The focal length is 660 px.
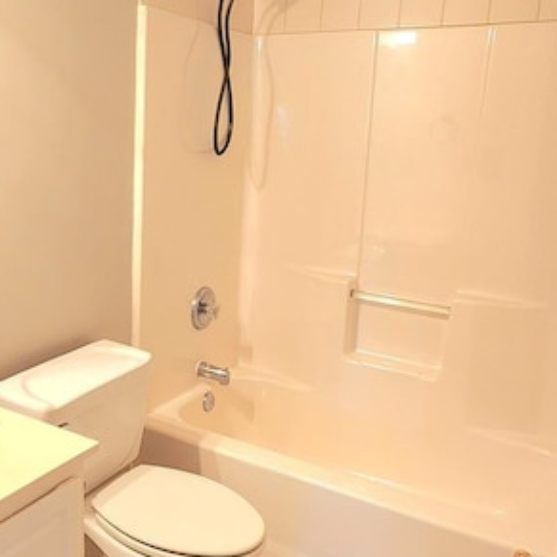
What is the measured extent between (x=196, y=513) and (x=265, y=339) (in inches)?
46.3

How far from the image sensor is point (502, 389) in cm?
245

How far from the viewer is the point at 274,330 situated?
2790 millimetres

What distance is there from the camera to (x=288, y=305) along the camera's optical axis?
9.00 ft

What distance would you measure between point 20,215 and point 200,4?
1036 mm

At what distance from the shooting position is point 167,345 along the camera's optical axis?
2.36 m

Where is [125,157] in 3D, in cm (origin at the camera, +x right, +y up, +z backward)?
(-49, 38, -202)

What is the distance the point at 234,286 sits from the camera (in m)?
2.78

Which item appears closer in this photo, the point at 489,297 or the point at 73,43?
the point at 73,43

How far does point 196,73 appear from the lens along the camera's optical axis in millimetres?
2274

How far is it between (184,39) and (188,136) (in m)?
0.32

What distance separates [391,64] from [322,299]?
2.99 ft

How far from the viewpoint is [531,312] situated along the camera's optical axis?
2.37 m

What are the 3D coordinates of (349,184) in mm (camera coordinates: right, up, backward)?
(252, 357, -2554)

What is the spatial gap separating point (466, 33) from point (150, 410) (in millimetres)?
1675

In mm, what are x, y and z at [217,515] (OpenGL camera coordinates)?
(-168, -618, -1713)

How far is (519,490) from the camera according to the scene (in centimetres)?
242

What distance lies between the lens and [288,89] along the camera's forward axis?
102 inches

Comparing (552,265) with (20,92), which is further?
(552,265)

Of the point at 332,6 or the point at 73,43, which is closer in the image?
the point at 73,43

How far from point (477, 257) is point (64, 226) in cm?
143
